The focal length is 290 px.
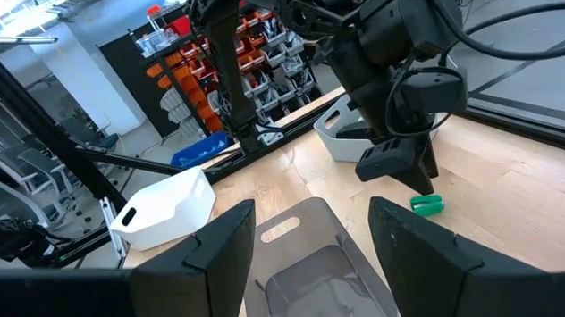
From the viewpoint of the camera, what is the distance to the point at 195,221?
22.91 inches

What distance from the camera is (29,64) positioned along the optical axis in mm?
3915

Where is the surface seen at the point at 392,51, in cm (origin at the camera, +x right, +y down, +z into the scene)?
(10.5, -10.2, 27.3)

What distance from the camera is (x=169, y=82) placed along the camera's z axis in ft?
8.505

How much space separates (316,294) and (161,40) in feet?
8.992

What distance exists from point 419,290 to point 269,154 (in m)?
0.686

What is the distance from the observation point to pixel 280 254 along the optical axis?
40.1cm

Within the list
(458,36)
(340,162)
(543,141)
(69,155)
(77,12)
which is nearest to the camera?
(458,36)

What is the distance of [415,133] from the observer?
31.2 cm

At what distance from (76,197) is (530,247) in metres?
4.278

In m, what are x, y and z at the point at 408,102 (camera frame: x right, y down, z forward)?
(0.137, -0.061, 0.311)

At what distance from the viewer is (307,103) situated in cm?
249.6

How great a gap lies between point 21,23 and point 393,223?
536.3 cm

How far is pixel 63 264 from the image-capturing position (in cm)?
74.6

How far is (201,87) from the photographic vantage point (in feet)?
8.512

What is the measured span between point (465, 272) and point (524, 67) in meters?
2.853

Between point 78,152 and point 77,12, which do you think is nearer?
point 78,152

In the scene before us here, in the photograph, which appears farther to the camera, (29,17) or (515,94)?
(29,17)

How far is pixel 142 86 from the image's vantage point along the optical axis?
4.040 m

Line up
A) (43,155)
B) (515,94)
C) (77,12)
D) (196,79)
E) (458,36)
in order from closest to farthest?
(458,36) < (515,94) < (196,79) < (43,155) < (77,12)

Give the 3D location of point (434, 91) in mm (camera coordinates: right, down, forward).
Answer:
(155, -68, 291)

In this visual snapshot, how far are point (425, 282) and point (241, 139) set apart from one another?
685 mm
